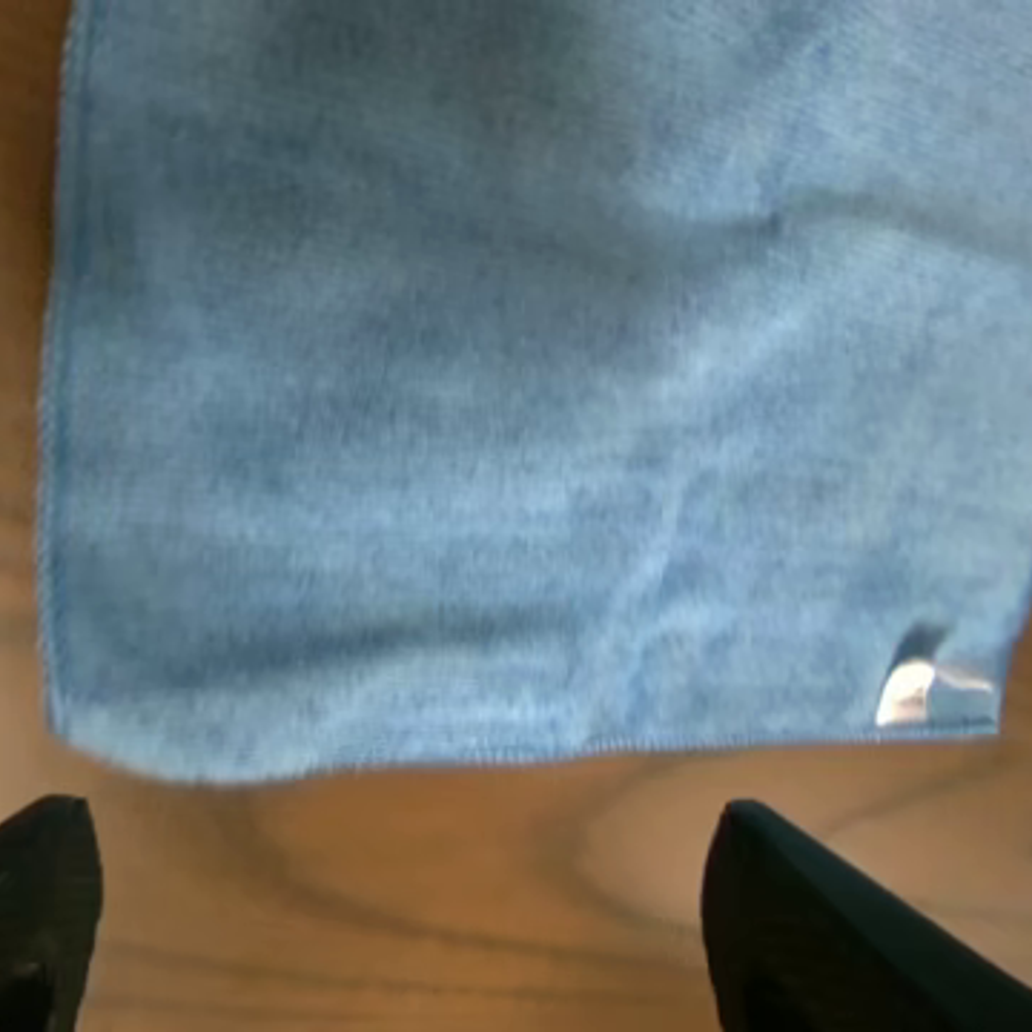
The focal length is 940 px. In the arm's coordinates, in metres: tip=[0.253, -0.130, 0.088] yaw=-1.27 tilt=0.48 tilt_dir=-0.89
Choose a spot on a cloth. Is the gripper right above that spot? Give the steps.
Cloth: at (589, 302)
Going straight down, the gripper lands at: (166, 555)
Error right in the image ≈ 0.095 m
Error up in the image ≈ 0.047 m
Image right, in the arm's axes = (cos(yaw), sin(yaw)) = (cos(-1.27), sin(-1.27)) = (0.296, -0.955)
Image up, in the arm's axes = (-sin(yaw), cos(yaw)) = (0.955, 0.296)
Move = error right × image right + error up × image up = 0.095 × (0.296, -0.955) + 0.047 × (0.955, 0.296) = (0.073, -0.077) m
Goal = tip + move = (0.253, -0.130) + (0.073, -0.077) = (0.326, -0.207) m
Distance to move = √(0.073² + (-0.077)²) = 0.106 m
Lined up (within 0.02 m)? 0.106 ≥ 0.02, so no
